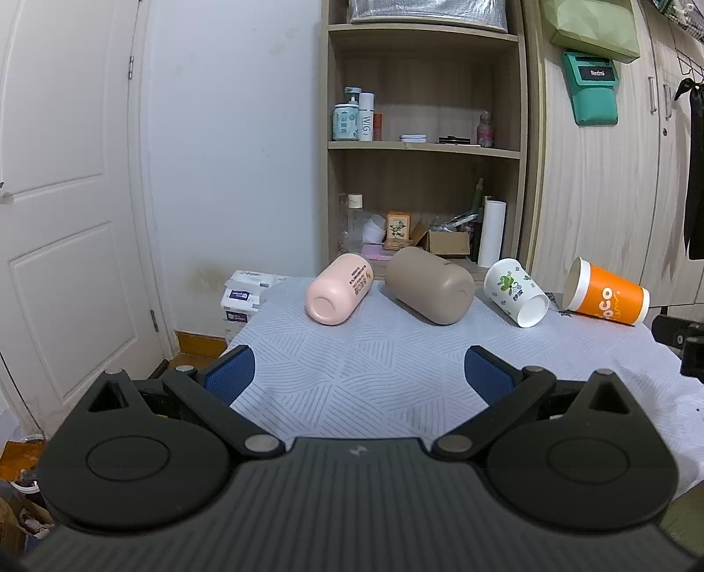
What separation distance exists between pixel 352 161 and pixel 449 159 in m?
0.30

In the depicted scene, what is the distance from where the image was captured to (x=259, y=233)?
3.961 ft

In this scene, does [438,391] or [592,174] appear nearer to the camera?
[438,391]

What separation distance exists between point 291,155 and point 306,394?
97.9 cm

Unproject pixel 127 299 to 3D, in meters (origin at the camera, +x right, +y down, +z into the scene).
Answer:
(-0.928, 0.119, 1.100)

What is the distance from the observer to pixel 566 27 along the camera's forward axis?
422mm

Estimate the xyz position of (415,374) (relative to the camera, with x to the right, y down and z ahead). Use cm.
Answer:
(5.8, 10.2, 30.6)

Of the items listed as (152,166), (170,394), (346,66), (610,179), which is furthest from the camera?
(152,166)

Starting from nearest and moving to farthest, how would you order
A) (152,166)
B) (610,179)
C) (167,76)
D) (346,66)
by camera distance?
(610,179) → (346,66) → (167,76) → (152,166)

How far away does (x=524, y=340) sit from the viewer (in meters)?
0.36

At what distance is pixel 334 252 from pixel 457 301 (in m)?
0.54

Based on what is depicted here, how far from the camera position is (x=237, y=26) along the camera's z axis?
928mm

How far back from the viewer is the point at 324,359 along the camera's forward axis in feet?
1.08

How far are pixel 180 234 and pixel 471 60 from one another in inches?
50.04

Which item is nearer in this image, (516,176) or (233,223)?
(516,176)

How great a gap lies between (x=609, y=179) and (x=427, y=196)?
563 mm

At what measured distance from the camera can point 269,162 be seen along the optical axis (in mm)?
1109

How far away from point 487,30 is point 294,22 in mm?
710

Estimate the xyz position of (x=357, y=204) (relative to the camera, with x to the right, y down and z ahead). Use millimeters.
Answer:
(4, -184, 905)

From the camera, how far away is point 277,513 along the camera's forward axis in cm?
3.9

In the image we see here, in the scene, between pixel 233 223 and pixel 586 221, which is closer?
pixel 586 221

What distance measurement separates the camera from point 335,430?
0.771 feet

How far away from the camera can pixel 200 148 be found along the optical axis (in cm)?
111.0
